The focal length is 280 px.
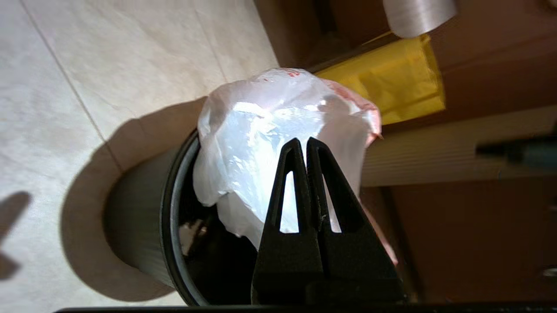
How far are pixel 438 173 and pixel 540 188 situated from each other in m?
0.426

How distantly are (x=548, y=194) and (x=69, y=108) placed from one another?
1192 mm

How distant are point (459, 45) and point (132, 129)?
2.987 feet

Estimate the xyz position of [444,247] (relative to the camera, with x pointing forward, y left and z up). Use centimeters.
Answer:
(111.2, -66.4, -34.8)

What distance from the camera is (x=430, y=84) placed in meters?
0.591

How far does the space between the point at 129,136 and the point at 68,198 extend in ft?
0.435

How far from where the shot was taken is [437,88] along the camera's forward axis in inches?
24.13

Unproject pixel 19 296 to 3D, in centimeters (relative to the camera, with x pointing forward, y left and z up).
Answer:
(36.1, 33.0, -17.5)

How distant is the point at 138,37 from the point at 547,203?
3.830 ft

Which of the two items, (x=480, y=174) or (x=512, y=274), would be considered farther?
(x=512, y=274)

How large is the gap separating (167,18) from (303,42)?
462mm

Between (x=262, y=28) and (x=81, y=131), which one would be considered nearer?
(x=81, y=131)

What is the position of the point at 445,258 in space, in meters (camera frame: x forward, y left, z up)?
(1.132, -0.680, -0.401)

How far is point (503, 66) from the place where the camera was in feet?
2.604

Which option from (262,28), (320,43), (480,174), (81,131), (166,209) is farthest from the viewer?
(320,43)

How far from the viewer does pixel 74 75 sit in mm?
437

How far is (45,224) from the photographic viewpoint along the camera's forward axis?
0.390 metres

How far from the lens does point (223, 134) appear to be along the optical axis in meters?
0.239

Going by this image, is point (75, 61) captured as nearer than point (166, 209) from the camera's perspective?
No

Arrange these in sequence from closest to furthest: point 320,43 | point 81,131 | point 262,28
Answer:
point 81,131, point 262,28, point 320,43

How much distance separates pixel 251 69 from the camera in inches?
28.37

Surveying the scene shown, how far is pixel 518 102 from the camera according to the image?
815 millimetres

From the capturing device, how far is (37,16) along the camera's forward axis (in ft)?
1.356
